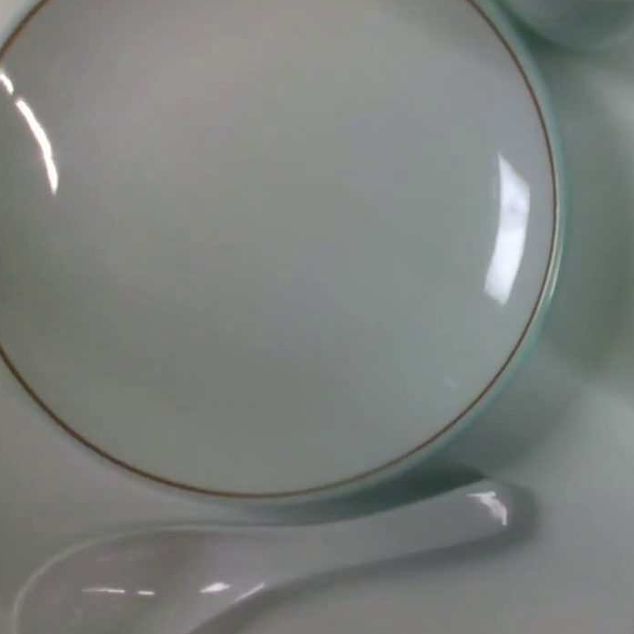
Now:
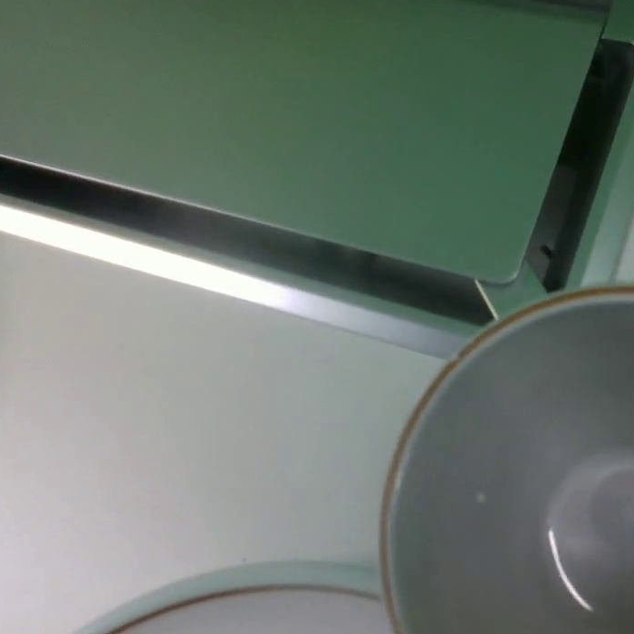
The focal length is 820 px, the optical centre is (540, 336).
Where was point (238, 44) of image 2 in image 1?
out of view
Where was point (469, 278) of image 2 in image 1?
out of view
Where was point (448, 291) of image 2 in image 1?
out of view
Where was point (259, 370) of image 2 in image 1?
out of view
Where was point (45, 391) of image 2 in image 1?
out of view
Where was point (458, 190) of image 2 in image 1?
out of view
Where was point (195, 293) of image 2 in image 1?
out of view
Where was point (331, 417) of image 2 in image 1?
out of view
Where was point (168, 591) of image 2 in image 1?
out of view
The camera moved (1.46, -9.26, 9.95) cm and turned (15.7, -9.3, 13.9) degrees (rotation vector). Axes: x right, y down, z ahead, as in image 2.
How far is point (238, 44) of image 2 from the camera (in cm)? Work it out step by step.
Match in image 1: out of view, so can't triangulate
Depth ≈ 24.4 cm
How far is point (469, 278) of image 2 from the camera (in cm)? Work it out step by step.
Match in image 1: out of view, so can't triangulate
Depth ≈ 21.1 cm
